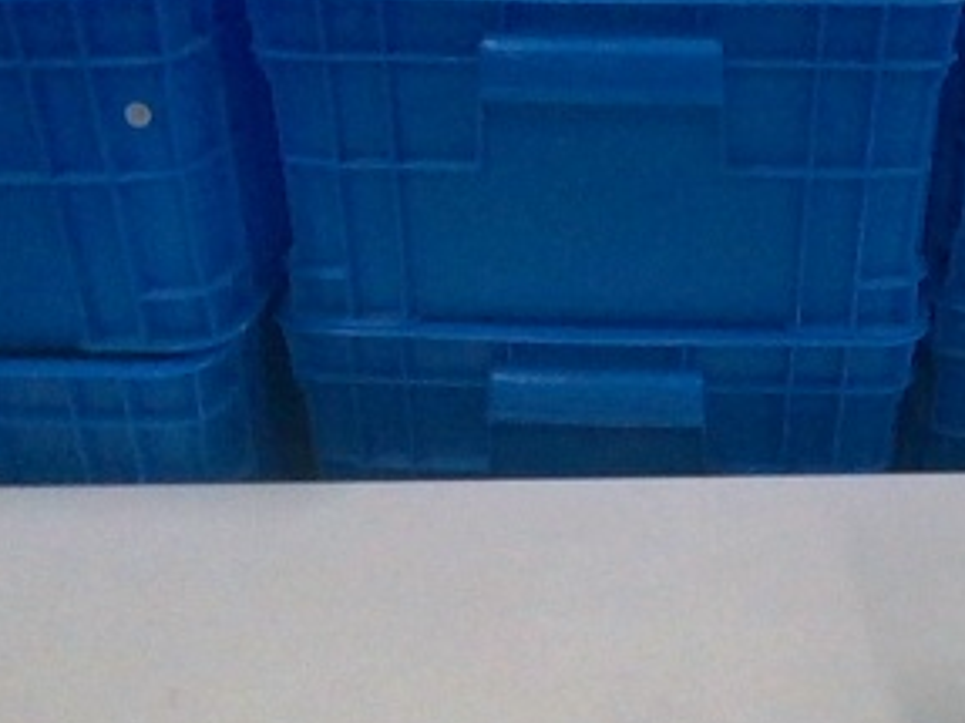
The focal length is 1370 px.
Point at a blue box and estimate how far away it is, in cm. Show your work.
Position in the image: (677, 153)
Edges: (277, 99), (936, 99)
Size in pixels = 936 - 277 = 659 px
Physical size: about 28.8 cm
Depth = focal length * physical size / size in pixels = 1370 * 28.8 / 659 = 59.9 cm
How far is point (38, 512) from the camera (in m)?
0.60
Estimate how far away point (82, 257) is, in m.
0.58
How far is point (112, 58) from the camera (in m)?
0.54
